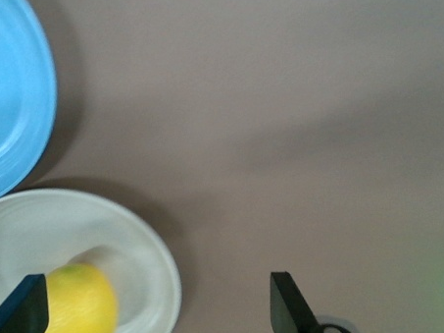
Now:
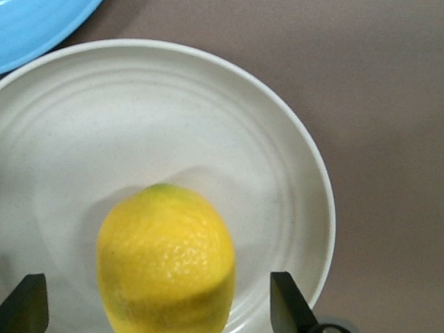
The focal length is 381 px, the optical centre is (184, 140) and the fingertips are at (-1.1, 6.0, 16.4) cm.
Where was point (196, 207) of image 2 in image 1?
[86, 282]
